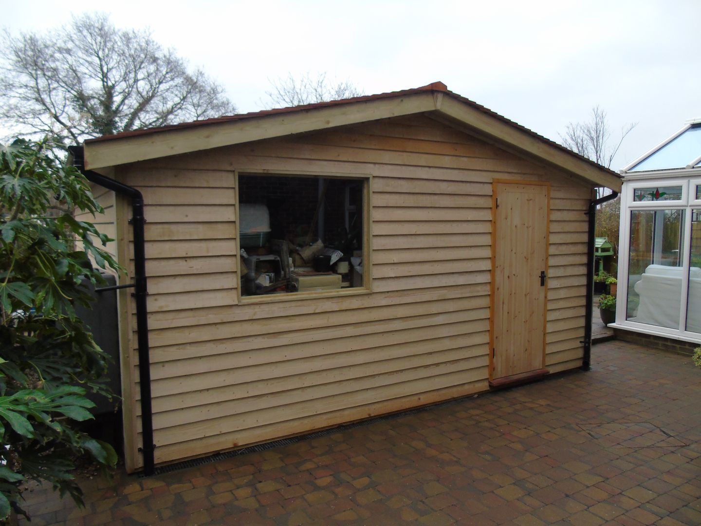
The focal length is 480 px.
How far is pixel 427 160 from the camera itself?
466 centimetres

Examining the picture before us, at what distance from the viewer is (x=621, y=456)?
12.4 ft

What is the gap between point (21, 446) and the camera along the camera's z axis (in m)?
2.25

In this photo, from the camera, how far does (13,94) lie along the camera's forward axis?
18.4 m

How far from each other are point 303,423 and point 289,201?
2.69 m

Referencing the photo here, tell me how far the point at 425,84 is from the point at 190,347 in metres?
3.11

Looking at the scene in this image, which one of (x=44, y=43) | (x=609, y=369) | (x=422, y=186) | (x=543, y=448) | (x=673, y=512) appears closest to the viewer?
(x=673, y=512)

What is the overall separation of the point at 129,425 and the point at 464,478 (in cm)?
244

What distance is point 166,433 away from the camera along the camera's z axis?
11.8 ft

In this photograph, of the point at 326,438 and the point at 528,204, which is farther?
the point at 528,204

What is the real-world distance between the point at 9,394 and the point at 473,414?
377 centimetres

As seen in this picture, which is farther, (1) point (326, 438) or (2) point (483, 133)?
(2) point (483, 133)

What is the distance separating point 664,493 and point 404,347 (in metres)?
2.25

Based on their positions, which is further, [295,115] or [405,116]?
[405,116]

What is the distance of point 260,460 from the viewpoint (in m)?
3.72

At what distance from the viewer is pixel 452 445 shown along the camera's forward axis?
397 centimetres

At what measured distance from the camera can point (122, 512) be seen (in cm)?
306

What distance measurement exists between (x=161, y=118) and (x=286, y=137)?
2030cm

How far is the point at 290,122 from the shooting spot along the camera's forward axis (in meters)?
3.72

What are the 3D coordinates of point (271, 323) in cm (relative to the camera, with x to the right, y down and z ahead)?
(-65, 50, 395)

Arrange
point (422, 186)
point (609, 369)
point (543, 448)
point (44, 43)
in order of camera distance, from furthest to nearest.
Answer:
1. point (44, 43)
2. point (609, 369)
3. point (422, 186)
4. point (543, 448)

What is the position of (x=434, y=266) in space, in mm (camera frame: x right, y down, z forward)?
(839, 31, 4781)

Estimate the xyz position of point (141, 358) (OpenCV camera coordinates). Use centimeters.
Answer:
(-149, 68, 342)
